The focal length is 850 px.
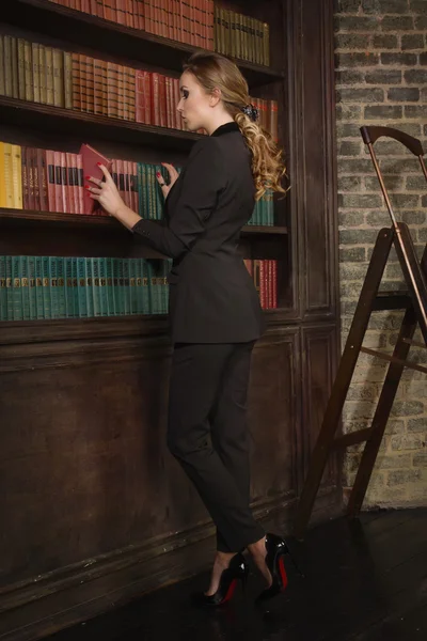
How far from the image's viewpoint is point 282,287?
378 centimetres

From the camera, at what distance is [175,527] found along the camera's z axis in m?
3.14

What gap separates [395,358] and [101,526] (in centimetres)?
136

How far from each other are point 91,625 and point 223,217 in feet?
4.38

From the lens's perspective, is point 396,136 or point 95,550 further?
point 396,136

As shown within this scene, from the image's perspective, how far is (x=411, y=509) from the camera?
13.0 feet

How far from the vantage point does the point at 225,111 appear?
8.66 ft

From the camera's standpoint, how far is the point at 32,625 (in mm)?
2592

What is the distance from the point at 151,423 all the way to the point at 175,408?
1.58ft

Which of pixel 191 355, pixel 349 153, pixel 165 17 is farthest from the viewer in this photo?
pixel 349 153

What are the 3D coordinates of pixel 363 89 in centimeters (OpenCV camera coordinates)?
(69, -106, 391)

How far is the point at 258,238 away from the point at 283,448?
95 cm

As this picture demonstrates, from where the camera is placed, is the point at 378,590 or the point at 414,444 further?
the point at 414,444

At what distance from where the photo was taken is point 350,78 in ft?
12.8

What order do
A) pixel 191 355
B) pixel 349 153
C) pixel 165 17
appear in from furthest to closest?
pixel 349 153 → pixel 165 17 → pixel 191 355

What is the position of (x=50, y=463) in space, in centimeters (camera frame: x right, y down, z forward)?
(-52, 45, 271)

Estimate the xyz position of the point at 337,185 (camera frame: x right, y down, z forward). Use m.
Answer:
(0.57, -0.62, 3.90)

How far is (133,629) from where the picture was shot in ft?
8.45

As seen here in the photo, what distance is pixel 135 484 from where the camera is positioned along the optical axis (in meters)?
2.99

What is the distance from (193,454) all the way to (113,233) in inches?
44.0

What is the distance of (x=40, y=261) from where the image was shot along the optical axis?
280 cm

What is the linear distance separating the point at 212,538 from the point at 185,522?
167 mm

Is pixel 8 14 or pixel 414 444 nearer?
pixel 8 14
